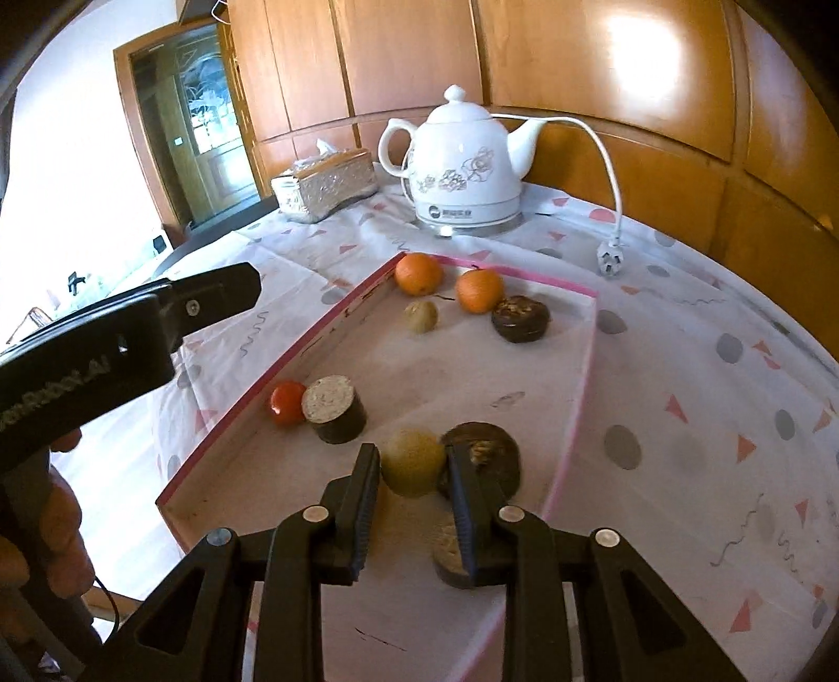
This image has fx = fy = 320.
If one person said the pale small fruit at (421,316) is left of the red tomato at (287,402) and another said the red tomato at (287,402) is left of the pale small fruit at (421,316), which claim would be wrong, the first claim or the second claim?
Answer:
the first claim
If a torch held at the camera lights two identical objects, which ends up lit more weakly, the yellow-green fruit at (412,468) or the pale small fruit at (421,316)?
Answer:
the pale small fruit
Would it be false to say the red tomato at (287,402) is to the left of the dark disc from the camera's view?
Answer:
no
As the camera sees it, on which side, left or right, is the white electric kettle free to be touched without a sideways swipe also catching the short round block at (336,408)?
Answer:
right
